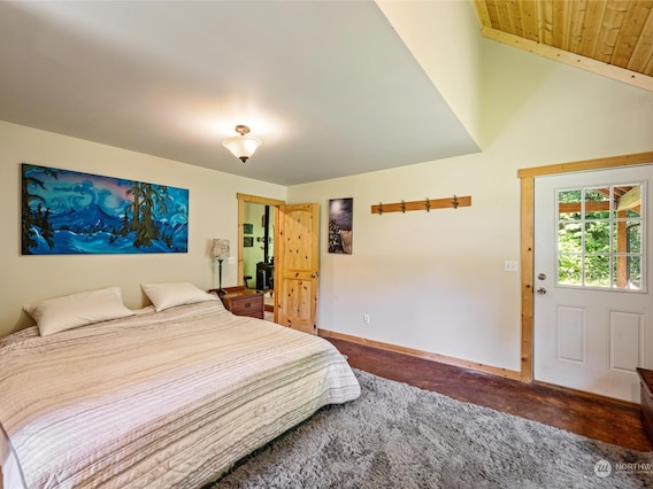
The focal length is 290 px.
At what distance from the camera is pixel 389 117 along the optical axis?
232cm

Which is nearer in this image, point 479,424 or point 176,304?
point 479,424

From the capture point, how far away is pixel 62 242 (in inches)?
99.6

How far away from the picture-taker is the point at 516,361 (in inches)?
120

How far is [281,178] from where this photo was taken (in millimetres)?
4324

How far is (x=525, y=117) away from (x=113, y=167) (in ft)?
13.7

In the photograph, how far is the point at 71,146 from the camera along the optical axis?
8.56ft

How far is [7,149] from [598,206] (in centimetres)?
503

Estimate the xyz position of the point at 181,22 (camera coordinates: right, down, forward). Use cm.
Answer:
(-65, -99, 128)

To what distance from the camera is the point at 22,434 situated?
1.12 m

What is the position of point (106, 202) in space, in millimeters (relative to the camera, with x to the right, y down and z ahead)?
(-2185, -415, 2797)

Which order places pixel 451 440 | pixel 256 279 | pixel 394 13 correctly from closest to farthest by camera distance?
pixel 394 13, pixel 451 440, pixel 256 279

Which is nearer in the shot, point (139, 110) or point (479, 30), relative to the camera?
point (139, 110)

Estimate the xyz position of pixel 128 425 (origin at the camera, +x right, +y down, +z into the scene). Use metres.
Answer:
(-0.86, 0.78, 1.23)

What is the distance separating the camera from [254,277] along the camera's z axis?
25.4ft

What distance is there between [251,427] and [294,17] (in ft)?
6.92

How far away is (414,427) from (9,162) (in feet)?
12.4

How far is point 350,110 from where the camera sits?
7.18 feet

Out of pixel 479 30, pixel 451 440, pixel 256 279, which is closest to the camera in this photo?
pixel 451 440

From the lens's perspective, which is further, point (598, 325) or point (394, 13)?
point (598, 325)

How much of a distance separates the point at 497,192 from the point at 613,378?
1.88 m

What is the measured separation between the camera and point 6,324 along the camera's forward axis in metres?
2.26

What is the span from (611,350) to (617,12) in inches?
103
